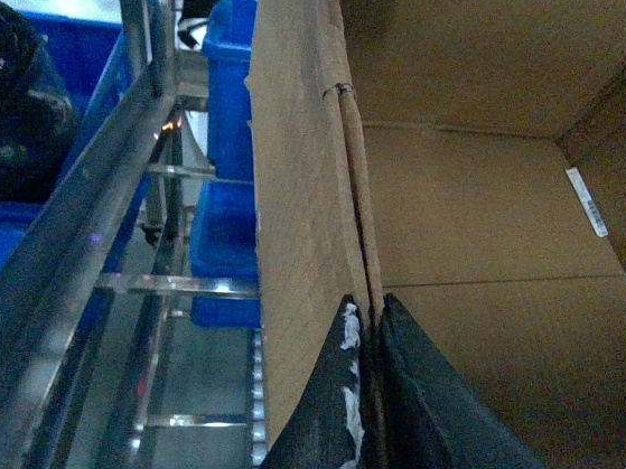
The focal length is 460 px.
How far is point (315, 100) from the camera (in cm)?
13.2
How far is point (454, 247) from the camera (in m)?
0.341
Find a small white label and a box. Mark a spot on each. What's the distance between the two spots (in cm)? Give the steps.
Small white label: at (580, 188), depth ≈ 39.8 cm
Box: at (505, 61), depth ≈ 33.4 cm
Gap across the image ≈ 12.9 cm
Depth gap = 39.8 - 33.4 = 6.4 cm
Total distance = √(gap across the image² + depth gap²) = √(12.9² + 6.4²) = 14.4 cm
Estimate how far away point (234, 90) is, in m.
0.518
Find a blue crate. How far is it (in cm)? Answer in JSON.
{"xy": [220, 48], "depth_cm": 48.5}
